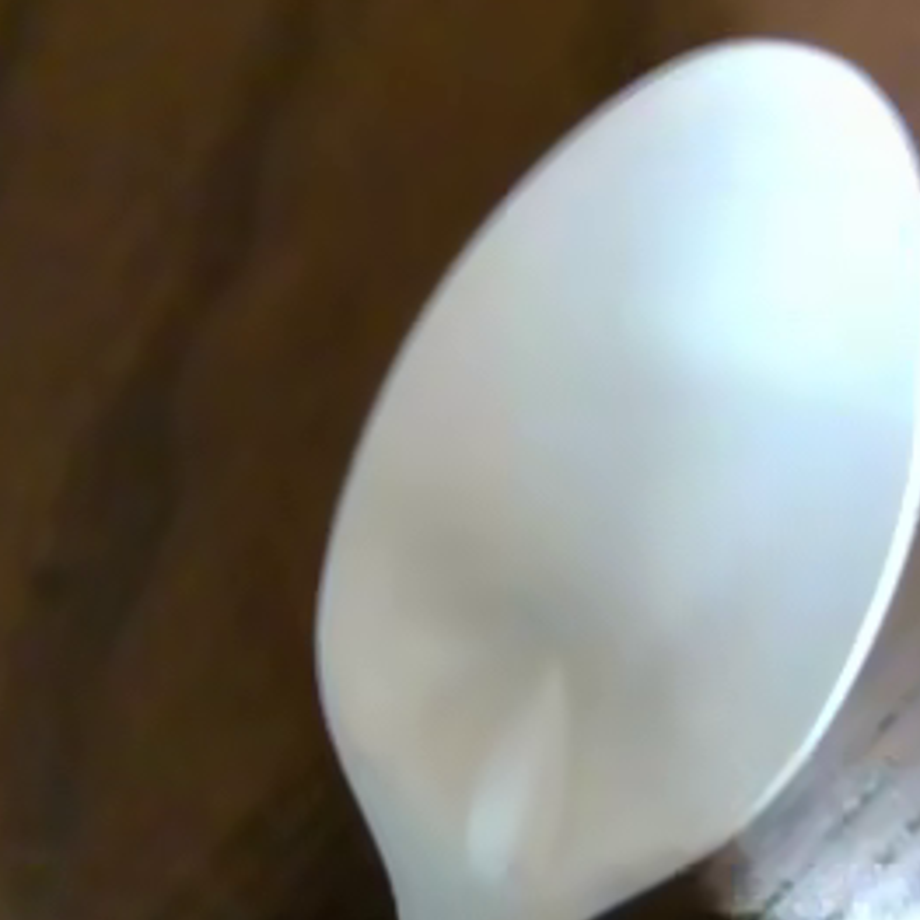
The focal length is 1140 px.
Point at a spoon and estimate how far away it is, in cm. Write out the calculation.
Location: (627, 508)
Edge pixels: (330, 542), (812, 740)
Apparent size = sqrt((812 - 330)^2 + (740 - 542)^2) = 521 px
Real size ≈ 3.9 cm
Depth = focal length * real size / apparent size = 1140 * 3.9 / 521 = 8.5 cm
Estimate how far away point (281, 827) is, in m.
0.09
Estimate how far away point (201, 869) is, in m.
0.10
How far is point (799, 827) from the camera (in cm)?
9.3
